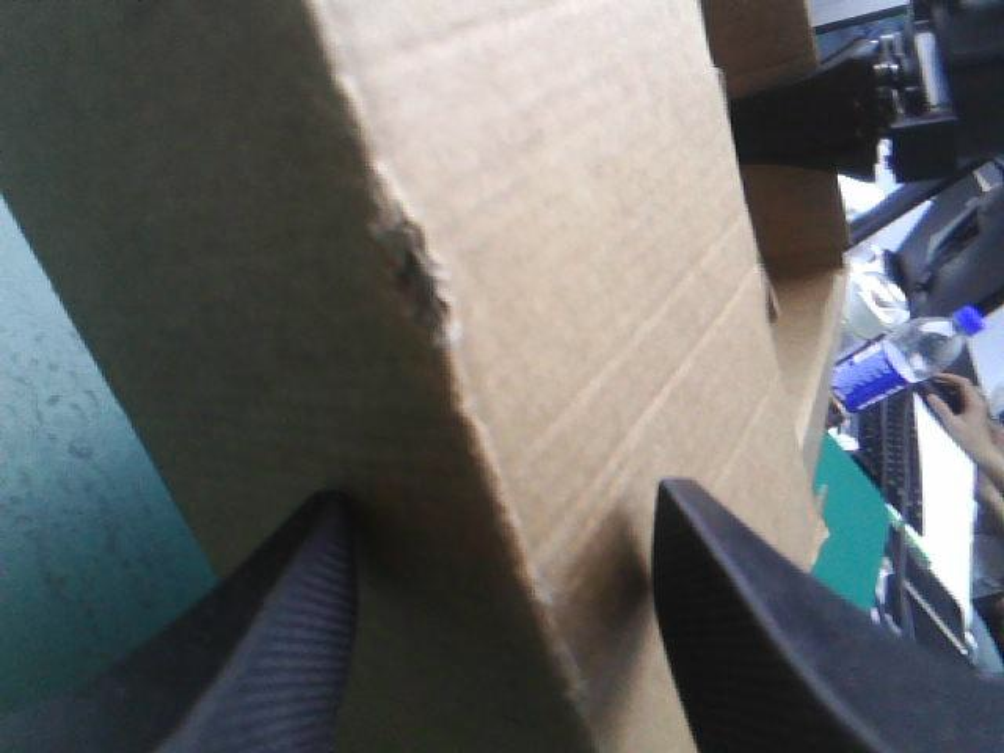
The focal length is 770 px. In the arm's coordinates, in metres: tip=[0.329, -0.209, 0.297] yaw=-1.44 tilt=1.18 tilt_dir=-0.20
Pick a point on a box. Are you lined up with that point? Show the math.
Box: pixel (416, 258)
Spot straight below the gripper: (506, 541)
Offset right in the picture ≈ -0.036 m
Offset up in the picture ≈ 0.017 m
Picture right, in the arm's axes = (cos(yaw), sin(yaw)) = (cos(-1.44), sin(-1.44)) = (0.130, -0.991)
Picture up, in the arm's axes = (-sin(yaw), cos(yaw)) = (0.991, 0.130)
Move = offset right * picture right + offset up * picture up = -0.036 * (0.130, -0.991) + 0.017 * (0.991, 0.130) = (0.012, 0.038) m
Target = tip + move = (0.329, -0.209) + (0.012, 0.038) = (0.341, -0.171) m
Distance to move = sqrt(0.012^2 + 0.038^2) = 0.040 m
Lined up (within 0.02 m)? 0.040 >= 0.02, so no
